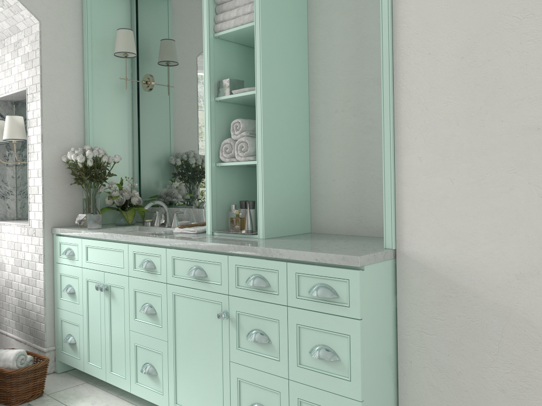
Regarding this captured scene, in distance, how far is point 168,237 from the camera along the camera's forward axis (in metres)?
3.14

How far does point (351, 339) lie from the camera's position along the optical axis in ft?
7.40

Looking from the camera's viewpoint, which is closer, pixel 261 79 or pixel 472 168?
pixel 472 168

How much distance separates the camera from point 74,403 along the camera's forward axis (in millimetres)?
3531

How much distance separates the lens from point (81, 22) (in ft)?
13.9

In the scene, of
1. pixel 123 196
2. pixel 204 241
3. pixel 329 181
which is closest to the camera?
pixel 204 241

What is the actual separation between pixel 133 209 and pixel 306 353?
2.18 meters

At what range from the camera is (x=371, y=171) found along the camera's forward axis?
298cm

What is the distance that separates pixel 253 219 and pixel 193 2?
1882mm

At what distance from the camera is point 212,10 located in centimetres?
323

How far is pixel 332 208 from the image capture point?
3173 mm

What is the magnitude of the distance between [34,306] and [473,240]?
11.3 feet

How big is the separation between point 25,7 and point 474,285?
3.69 meters

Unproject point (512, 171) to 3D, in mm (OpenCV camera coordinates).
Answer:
(969, -128, 2072)

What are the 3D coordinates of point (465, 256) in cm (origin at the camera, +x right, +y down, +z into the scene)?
(83, 23, 222)

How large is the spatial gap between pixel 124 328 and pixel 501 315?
236 centimetres

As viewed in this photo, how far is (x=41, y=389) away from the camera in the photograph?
364 centimetres

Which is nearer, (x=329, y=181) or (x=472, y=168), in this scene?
(x=472, y=168)

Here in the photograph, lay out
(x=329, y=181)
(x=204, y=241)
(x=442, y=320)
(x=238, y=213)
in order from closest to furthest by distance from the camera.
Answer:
1. (x=442, y=320)
2. (x=204, y=241)
3. (x=329, y=181)
4. (x=238, y=213)

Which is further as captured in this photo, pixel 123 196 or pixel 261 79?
pixel 123 196

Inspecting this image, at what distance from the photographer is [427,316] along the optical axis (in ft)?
7.68

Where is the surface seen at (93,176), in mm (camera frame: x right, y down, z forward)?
(-1400, -211, 4086)

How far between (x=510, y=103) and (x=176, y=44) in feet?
9.26
